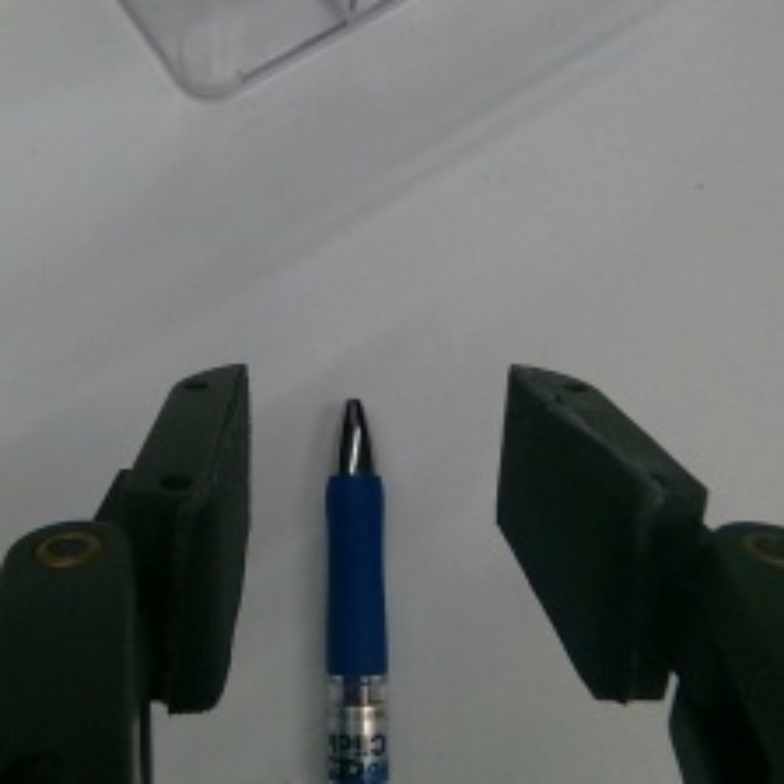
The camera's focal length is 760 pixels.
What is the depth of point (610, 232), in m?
0.179
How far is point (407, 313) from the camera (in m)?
0.169
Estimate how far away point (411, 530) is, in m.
0.159
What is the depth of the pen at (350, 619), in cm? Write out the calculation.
True size ~ 1.1 cm
Edges: (326, 620), (382, 619)
Size in pixels = sqrt((382 - 326)**2 + (620 - 619)**2) = 56 px
Depth = focal length * true size / size in pixels = 760 * 1.1 / 56 = 14.9 cm
